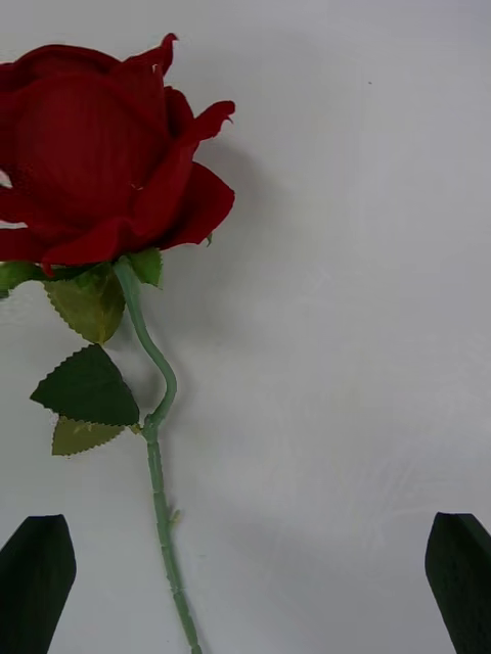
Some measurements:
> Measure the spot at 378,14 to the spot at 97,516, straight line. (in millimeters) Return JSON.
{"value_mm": 260}
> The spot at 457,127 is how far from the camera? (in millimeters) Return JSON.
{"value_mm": 152}
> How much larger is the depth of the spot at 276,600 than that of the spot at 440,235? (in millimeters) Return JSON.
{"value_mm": 53}
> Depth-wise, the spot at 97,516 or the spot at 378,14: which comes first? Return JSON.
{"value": "spot at 378,14"}
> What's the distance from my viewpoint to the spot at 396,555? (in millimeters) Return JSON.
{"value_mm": 200}
